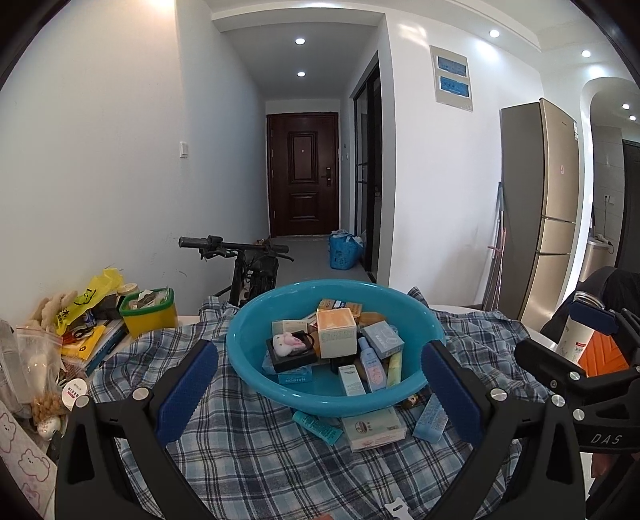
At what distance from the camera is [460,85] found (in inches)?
46.16

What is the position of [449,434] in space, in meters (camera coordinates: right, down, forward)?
(0.183, 0.233, 0.257)

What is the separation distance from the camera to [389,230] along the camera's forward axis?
5.461 feet

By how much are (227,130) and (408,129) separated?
1478 millimetres

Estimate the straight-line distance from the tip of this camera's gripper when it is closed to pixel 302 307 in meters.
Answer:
0.39

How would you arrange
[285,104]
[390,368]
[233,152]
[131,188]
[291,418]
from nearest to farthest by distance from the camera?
[291,418] → [390,368] → [131,188] → [233,152] → [285,104]

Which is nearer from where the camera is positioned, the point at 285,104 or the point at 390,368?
the point at 390,368

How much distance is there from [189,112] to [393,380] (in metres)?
1.58

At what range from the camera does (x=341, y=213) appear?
4029 millimetres

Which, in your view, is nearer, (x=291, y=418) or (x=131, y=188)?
(x=291, y=418)

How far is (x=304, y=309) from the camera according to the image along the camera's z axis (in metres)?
0.51

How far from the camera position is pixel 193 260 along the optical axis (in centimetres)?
134.5

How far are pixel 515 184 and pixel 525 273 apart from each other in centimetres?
65.1

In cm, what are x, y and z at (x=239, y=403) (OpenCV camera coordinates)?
(-12.1, 19.7, 31.4)

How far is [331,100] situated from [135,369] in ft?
14.37

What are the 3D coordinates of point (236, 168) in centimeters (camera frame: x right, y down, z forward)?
(-81.9, -100.4, 217.1)

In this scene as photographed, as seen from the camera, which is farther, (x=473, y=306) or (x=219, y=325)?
(x=473, y=306)

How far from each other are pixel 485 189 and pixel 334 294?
1.69m

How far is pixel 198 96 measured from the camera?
1130mm

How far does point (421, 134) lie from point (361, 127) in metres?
1.63

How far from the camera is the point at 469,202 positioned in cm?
151.9

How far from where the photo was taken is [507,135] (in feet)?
4.08

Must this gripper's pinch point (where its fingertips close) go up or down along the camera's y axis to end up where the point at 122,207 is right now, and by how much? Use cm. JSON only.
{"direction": "up", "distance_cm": 26.9}

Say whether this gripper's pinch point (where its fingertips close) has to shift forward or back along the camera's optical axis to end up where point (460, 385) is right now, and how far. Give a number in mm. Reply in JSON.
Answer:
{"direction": "back", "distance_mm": 60}

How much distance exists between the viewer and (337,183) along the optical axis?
157.23 inches

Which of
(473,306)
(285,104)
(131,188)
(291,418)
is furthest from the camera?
(285,104)

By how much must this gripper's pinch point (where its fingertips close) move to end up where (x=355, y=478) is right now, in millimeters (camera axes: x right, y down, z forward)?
(42, 215, 85)
